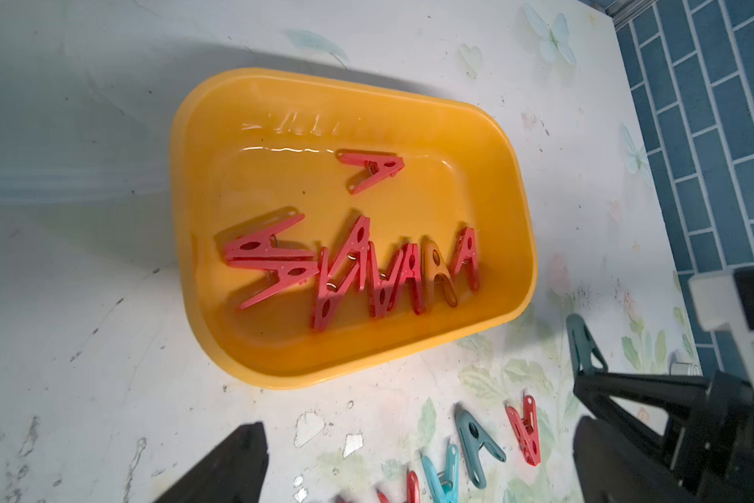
[request] Which way and how far, horizontally and vertically, to line the fingers up with the red clothespin seen at (526, 428)? (Unit: millimetres)
[reply] right 103mm; down 213mm
[request] how much to move the arm left or right and up or down so it lines up with the shallow yellow-orange plastic storage box seen at (264, 125)
(Unit: millimetres)
[reply] left 107mm; up 49mm
[request] For a straight-on approach to the light teal clothespin seen at (445, 491), what lateral and vertical repositioning does the gripper need first? (Unit: millimetres)
[reply] right 20mm; down 200mm
[request] Depth reading at the shallow yellow-orange plastic storage box seen at (264, 125)? (Unit: millimetres)
[reply] about 227mm
